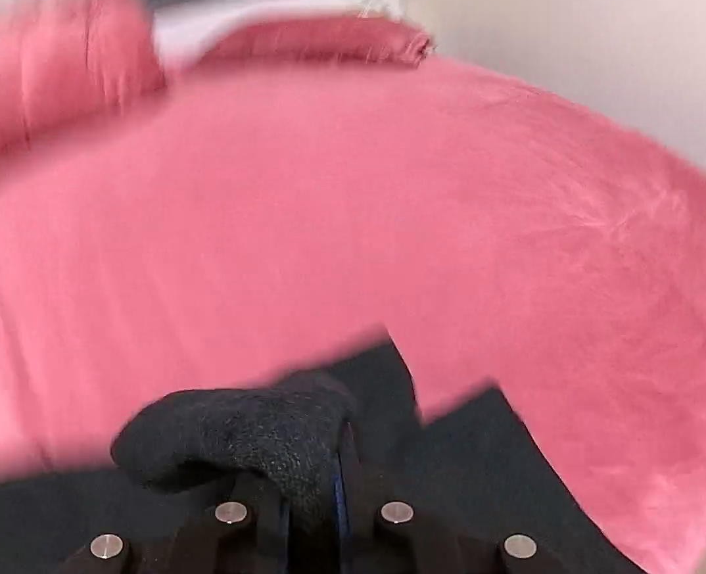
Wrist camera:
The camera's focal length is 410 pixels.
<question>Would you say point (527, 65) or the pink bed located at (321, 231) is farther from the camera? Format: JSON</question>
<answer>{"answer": "point (527, 65)"}</answer>
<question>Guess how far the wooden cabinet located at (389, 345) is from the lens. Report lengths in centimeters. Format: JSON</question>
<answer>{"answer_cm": null}</answer>
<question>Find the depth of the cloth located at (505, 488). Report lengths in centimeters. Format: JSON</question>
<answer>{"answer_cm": 21.4}</answer>
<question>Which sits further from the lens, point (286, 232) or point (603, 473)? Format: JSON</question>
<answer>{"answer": "point (286, 232)"}</answer>
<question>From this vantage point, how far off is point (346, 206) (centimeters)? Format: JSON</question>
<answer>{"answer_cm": 44.1}</answer>
